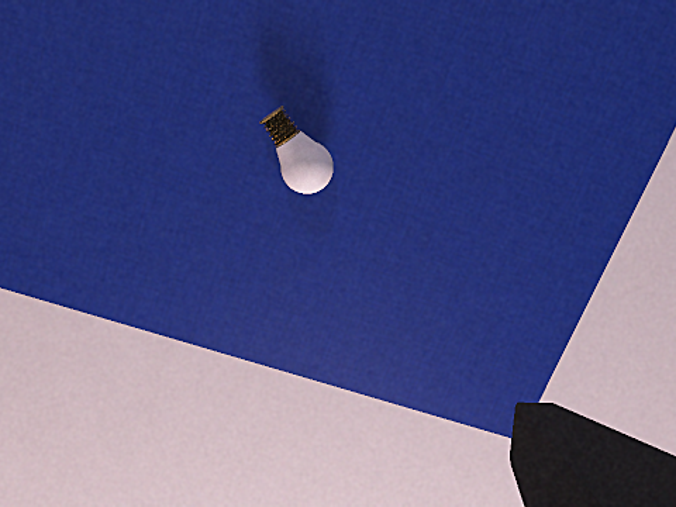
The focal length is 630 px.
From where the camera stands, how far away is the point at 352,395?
1.376 ft

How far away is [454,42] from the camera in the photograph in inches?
14.08

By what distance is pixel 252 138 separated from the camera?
0.36m

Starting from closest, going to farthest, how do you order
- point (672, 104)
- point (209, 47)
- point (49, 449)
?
point (209, 47) < point (672, 104) < point (49, 449)

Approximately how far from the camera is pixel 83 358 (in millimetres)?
399

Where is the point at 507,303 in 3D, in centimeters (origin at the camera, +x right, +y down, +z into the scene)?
(10.8, 3.2, 40.7)

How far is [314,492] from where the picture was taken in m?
0.44

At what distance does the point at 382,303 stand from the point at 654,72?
20.8 cm

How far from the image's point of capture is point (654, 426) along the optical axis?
0.44 meters

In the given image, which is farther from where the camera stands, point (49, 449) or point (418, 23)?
point (49, 449)

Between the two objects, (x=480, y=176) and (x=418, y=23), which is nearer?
(x=418, y=23)

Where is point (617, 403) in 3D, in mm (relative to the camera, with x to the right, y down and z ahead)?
(189, 102, 435)

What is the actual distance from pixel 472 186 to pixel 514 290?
0.07 m

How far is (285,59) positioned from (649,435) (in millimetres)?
351

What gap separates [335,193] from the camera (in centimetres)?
37.8

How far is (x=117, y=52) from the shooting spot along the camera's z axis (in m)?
0.35

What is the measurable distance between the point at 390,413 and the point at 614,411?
6.02 inches
